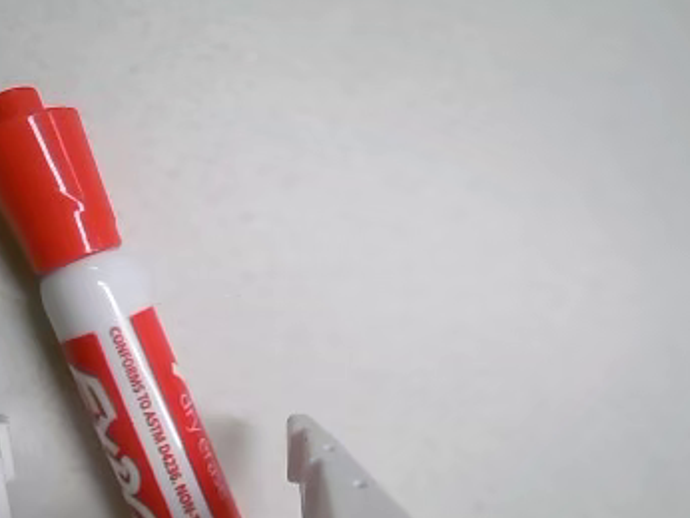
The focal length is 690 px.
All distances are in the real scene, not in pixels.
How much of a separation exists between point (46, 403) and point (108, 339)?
0.024 metres

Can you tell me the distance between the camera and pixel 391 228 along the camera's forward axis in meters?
0.163

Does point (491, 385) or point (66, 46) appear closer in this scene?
point (66, 46)

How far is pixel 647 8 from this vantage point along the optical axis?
0.196m

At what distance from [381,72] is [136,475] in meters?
0.103

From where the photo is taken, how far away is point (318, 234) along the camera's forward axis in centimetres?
15.5

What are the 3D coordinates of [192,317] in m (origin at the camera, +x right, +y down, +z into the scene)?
(-0.032, 0.012, 0.142)

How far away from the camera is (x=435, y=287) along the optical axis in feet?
0.545

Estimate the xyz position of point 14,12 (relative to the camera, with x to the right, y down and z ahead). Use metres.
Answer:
(-0.063, -0.048, 0.132)

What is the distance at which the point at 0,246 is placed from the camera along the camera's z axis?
0.128 m

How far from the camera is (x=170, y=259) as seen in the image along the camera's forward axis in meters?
0.141

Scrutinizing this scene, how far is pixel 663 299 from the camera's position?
0.632ft

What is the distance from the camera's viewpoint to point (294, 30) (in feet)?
0.512

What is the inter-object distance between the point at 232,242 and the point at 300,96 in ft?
0.116

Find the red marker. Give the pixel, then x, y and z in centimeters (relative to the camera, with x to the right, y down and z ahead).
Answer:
(134,419), at (-3.8, 2.9, 11.9)

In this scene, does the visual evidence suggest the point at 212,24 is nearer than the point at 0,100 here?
No

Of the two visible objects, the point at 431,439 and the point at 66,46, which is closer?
the point at 66,46

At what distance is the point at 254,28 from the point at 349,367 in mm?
76
